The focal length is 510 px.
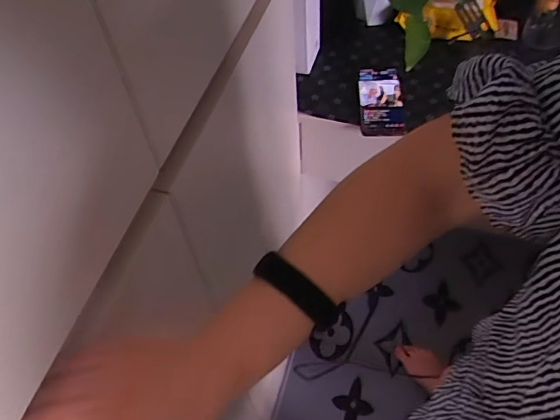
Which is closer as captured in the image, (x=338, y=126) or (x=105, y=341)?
(x=105, y=341)

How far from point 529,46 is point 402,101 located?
0.295 meters

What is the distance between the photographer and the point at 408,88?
95.6 cm

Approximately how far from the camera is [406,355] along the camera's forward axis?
1535mm

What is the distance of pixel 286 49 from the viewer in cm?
97.2

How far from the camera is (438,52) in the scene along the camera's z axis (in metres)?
1.013

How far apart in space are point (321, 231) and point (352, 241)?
0.027 m

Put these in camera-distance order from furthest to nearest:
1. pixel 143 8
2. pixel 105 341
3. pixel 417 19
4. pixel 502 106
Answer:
pixel 417 19 → pixel 143 8 → pixel 105 341 → pixel 502 106

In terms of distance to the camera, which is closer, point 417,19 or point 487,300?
point 417,19

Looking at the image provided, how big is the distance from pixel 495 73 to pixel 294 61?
2.391 ft

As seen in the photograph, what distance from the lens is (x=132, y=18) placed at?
2.150 ft

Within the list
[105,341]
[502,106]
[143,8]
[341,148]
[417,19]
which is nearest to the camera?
[502,106]

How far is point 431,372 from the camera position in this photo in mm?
1536

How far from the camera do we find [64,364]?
1.208 ft

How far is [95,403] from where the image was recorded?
35.2cm

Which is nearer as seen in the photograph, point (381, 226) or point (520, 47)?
point (381, 226)

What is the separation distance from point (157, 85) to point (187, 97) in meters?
0.051

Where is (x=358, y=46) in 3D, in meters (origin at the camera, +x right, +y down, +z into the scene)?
(0.160, -0.336, 1.044)

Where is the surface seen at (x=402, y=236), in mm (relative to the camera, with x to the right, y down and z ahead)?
(99, 22, 411)

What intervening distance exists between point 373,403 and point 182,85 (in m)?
1.110

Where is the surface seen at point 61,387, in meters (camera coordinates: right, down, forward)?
(-0.153, 0.125, 0.357)

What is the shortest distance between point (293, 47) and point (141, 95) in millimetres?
349

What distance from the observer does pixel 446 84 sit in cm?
99.5
